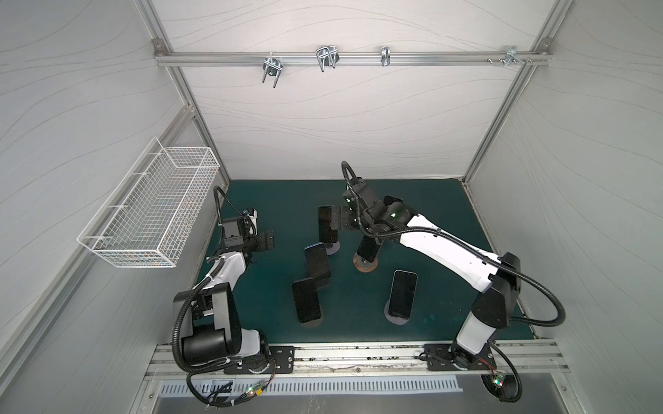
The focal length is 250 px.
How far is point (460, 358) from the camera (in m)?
0.657
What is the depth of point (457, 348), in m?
0.665
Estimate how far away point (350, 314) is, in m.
0.840
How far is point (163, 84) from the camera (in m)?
0.843
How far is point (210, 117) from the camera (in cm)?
101.1
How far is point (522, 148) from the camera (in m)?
0.914
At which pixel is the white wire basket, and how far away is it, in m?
(152, 215), 0.704 m
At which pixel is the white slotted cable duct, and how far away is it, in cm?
(221, 390), 71.8 cm
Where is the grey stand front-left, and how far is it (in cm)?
(311, 324), 80.7 cm
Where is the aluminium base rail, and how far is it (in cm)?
(502, 359), 73.4 cm
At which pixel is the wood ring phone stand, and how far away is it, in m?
(362, 265), 0.950 m
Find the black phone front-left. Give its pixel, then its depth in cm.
(307, 301), 77.6 cm
